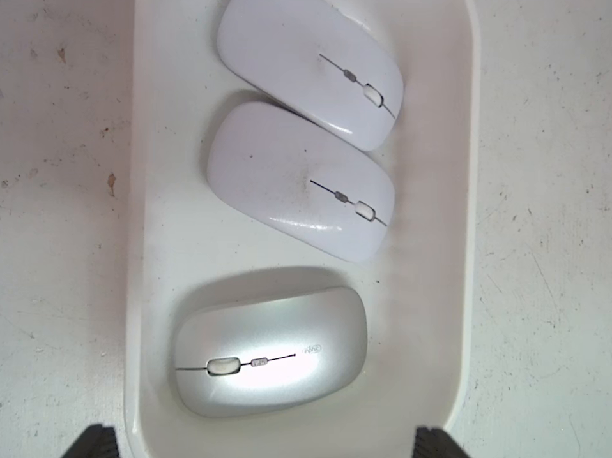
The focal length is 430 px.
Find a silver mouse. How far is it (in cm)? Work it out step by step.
Pixel: (269, 351)
Edge pixels: (173, 372), (366, 336)
Size in pixels = √((366 - 173)² + (372 - 336)²) = 196 px
Physical size ≈ 10.7 cm
Depth = focal length · physical size / size in pixels = 430 · 10.7 / 196 = 23.5 cm
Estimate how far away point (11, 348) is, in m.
0.205
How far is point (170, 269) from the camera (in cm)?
22.7
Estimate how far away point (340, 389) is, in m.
0.258
